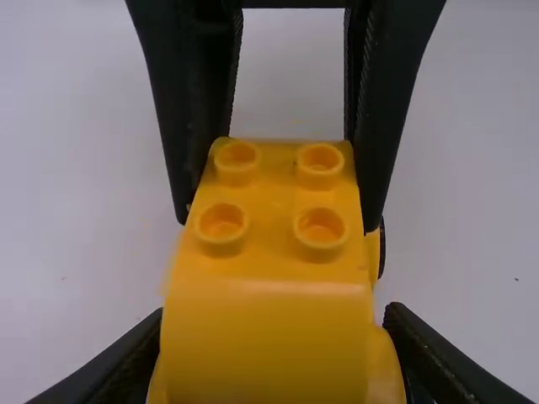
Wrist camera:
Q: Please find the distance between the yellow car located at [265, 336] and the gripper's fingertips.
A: 43 mm
